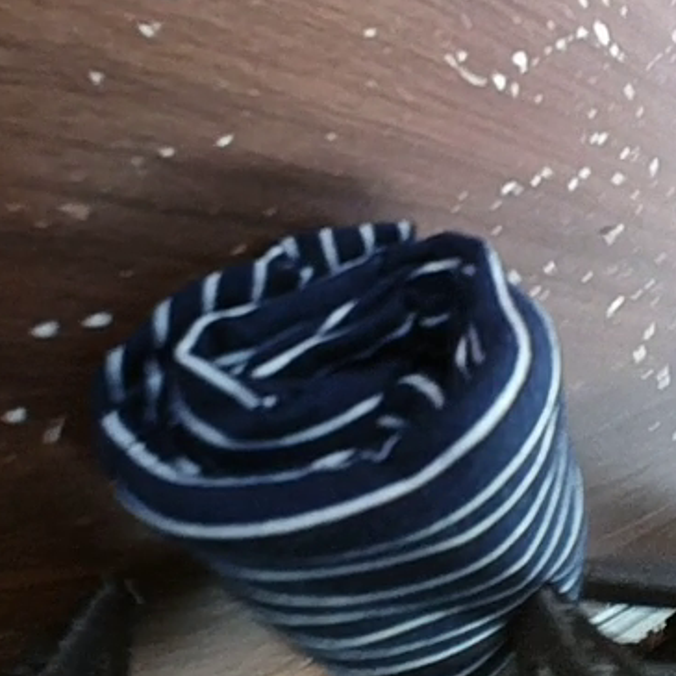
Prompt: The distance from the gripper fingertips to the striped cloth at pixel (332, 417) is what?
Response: 4.3 centimeters

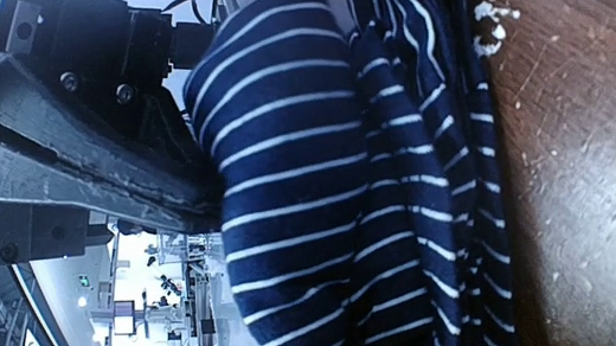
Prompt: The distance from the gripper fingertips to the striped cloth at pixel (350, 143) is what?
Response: 5.2 centimeters

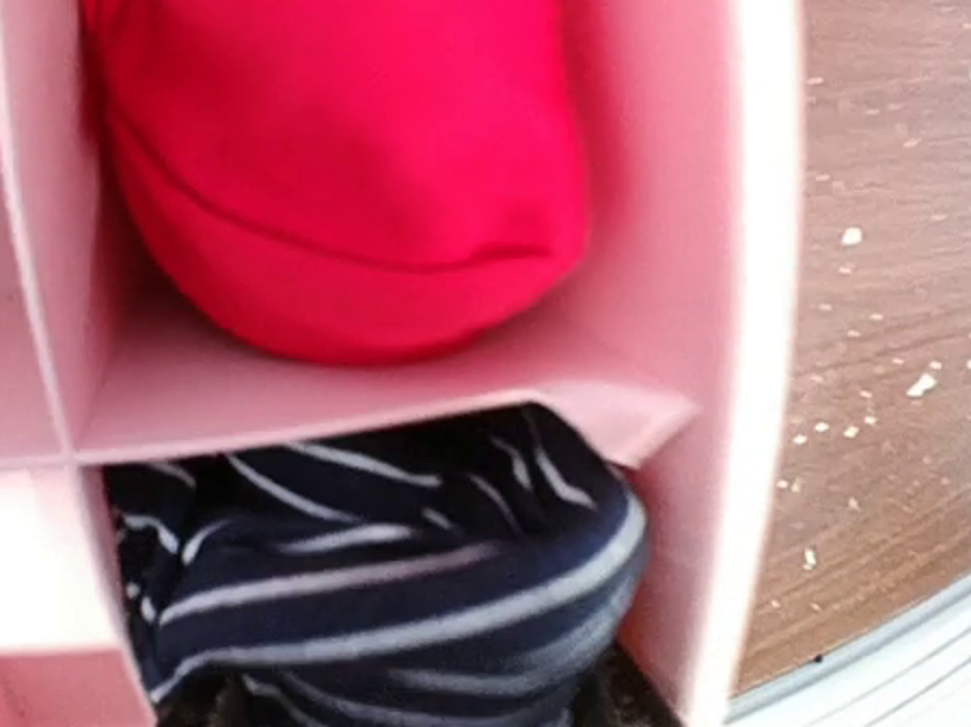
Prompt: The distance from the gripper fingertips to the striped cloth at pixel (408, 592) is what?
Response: 3.0 centimeters

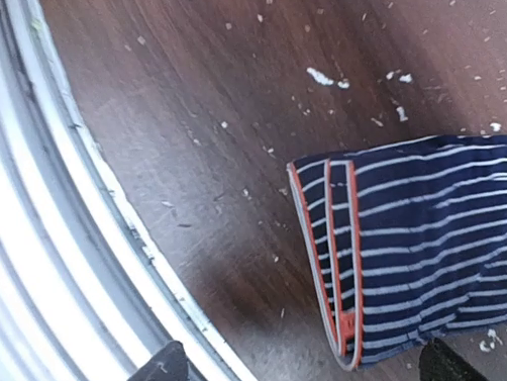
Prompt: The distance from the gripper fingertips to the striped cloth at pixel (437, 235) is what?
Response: 6.6 centimeters

